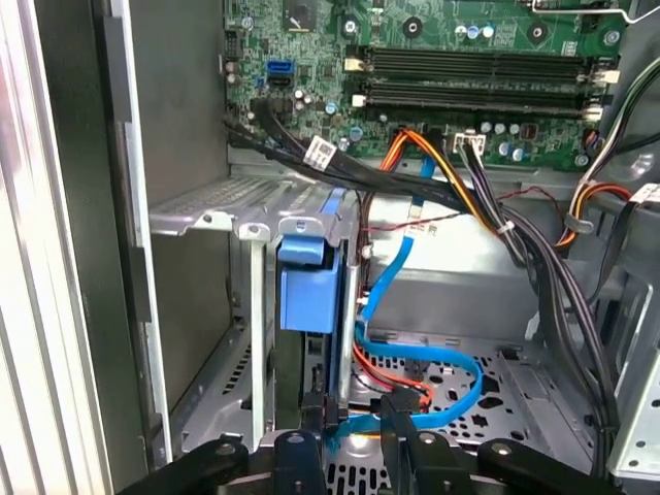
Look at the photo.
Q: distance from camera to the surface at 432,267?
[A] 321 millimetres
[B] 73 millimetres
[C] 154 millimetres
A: A
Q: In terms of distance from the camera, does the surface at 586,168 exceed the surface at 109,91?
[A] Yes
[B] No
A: A
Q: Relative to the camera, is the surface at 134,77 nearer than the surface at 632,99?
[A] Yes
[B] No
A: A
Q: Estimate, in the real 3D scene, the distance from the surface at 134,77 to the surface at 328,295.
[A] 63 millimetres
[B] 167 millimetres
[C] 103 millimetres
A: C
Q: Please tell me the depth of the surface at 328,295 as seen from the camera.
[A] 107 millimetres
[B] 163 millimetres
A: B
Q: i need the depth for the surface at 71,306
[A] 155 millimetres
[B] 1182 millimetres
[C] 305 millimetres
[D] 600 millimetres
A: A
